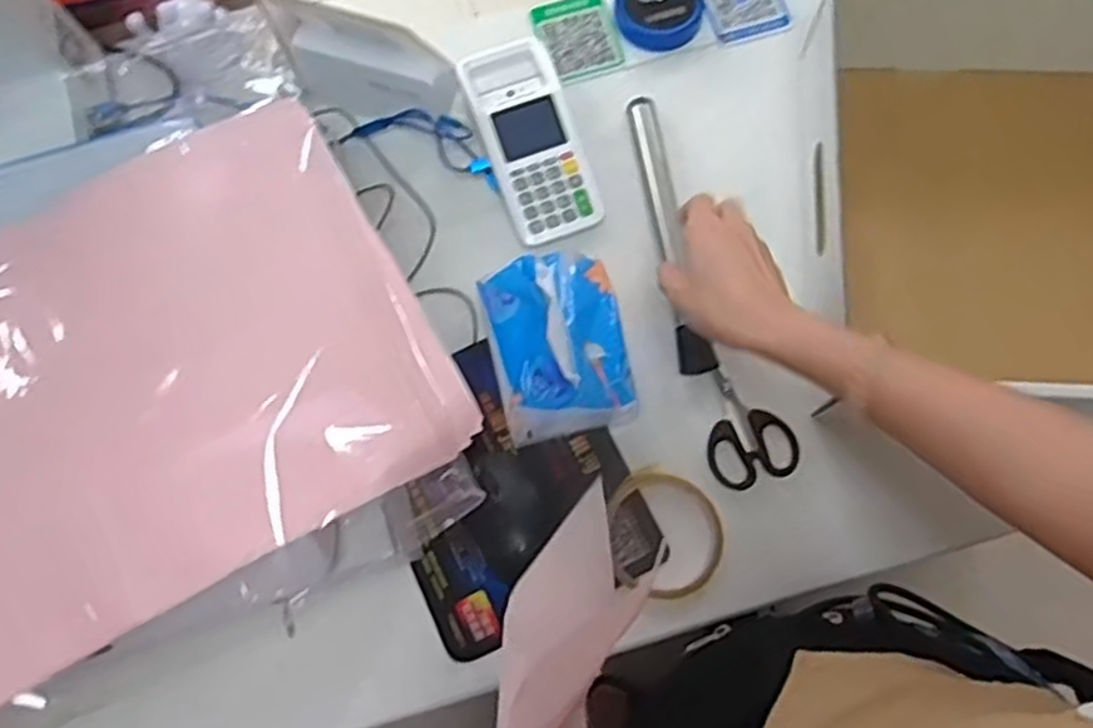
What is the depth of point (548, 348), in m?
0.582
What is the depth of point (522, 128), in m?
0.666
